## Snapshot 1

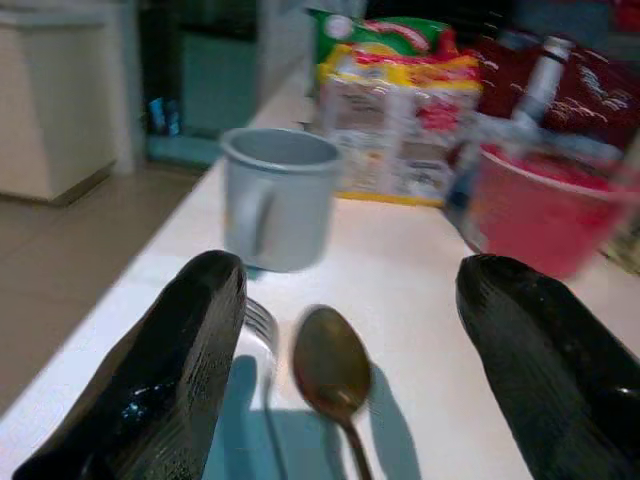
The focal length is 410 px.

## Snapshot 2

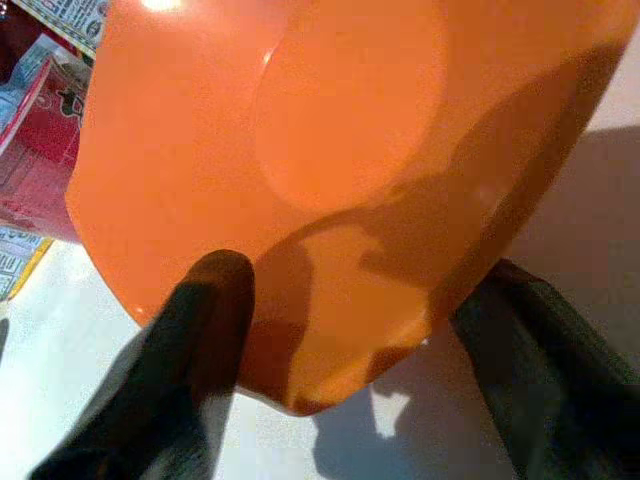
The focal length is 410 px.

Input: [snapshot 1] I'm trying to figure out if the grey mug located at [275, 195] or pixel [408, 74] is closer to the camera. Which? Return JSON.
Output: {"value": "grey mug located at [275, 195]"}
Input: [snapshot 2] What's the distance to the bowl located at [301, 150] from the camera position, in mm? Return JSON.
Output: {"value_mm": 148}
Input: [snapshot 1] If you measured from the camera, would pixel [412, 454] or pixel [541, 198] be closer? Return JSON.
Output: {"value": "pixel [412, 454]"}
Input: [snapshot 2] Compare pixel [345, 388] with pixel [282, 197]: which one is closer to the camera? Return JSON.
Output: {"value": "pixel [345, 388]"}
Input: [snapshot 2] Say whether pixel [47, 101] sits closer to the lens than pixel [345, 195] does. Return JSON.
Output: {"value": false}
